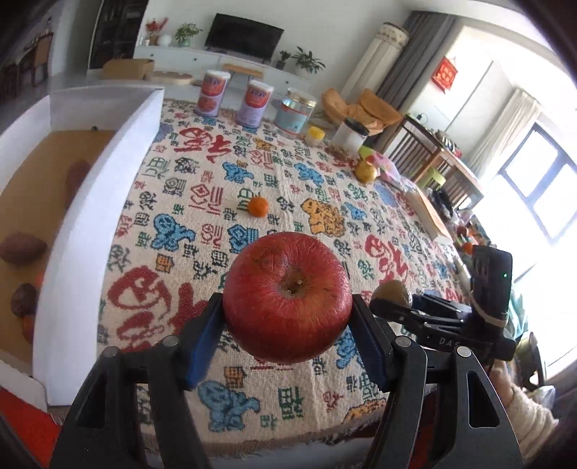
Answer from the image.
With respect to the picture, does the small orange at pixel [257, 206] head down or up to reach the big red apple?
down
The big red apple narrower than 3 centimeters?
no
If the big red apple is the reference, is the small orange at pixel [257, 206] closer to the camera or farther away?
farther
